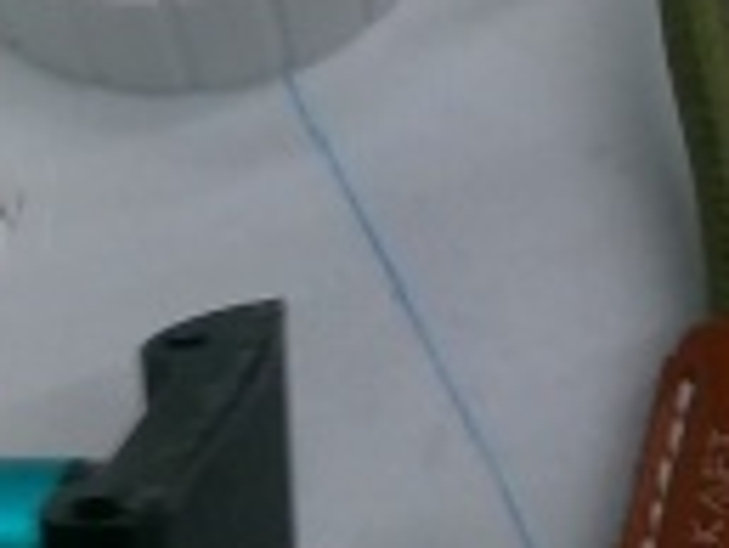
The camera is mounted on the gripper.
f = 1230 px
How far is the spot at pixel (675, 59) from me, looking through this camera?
119 millimetres
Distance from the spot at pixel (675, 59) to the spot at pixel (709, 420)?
37 millimetres
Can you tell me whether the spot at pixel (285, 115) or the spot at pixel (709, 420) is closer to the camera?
The spot at pixel (709, 420)
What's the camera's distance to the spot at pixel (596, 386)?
118 millimetres
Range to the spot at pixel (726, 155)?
115 millimetres
